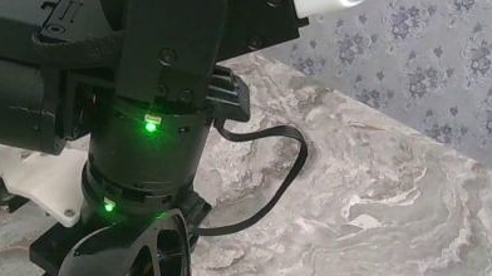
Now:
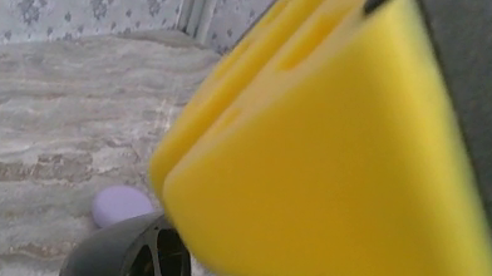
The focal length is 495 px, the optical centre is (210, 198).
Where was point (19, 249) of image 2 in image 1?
[14, 244]
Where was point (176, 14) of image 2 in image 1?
out of view
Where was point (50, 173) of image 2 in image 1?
hidden
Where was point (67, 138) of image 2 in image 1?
hidden
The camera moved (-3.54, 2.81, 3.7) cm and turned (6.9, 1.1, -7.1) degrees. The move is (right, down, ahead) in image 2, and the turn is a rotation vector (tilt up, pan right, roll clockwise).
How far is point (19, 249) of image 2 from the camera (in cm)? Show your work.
Same point in image 1: (14, 244)
Lens distortion: small
Without the rotation = (14, 244) rotated by (-6.9, -1.1, 7.1) degrees = (-8, 280)
Parallax in y = 280 - 249 = 31 px
Pixels from centre = 280 - 198 = 82 px
Depth = (focal length · move down - pixels from centre · move ahead) / parallax = (495 · 2.81 - 82 · 3.7) / 31 = (1390.95 - 303.4) / 31 = 1087.55 / 31 = 35.1 cm
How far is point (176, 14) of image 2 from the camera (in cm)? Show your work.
Same point in image 1: out of view, so can't triangulate
Estimated depth ≈ 85.0 cm
